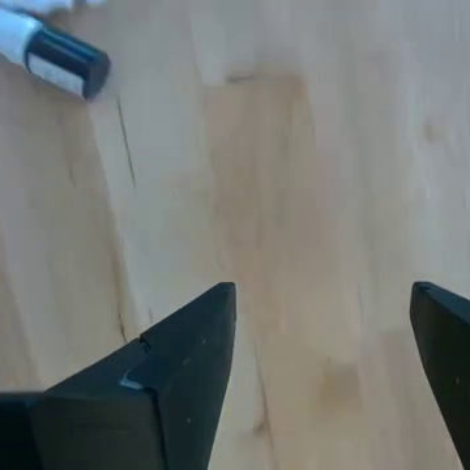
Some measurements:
please estimate depth for the white cap at <5, 28>
A. 5.8 inches
B. 3.5 inches
Answer:
A.
How do I reposition the tool tip sideways and up or down so it's aimed at the white-capped dropper bottle at <58, 58>?
A. 3.8 inches left; 2.4 inches down
B. 3.8 inches left; 2.4 inches up
C. 3.8 inches right; 2.4 inches up
D. 3.8 inches right; 2.4 inches down
Answer:
B.
Relative to the gripper's current aim, how far over and up or down is the white cap at <5, 28>?
A. 4.4 inches right; 2.8 inches down
B. 4.4 inches left; 2.8 inches up
C. 4.4 inches left; 2.8 inches down
D. 4.4 inches right; 2.8 inches up
Answer:
B.
Project the fingertip-to-white-capped dropper bottle at <58, 58> vector onto the approach axis: how long is it?
A. 2.7 inches
B. 0.6 inches
C. 1.3 inches
Answer:
A.
